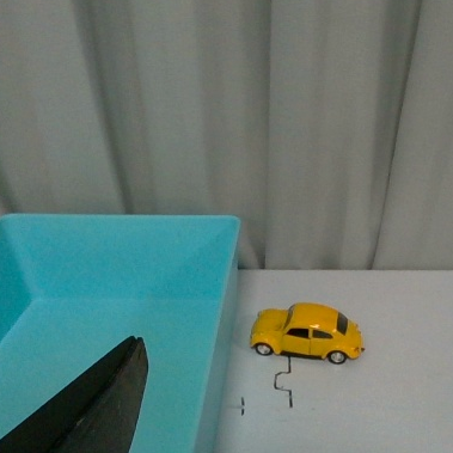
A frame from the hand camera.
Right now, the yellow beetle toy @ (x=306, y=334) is 0.337m from the gripper tips.
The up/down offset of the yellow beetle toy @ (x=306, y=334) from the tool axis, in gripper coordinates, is 0.221m down.
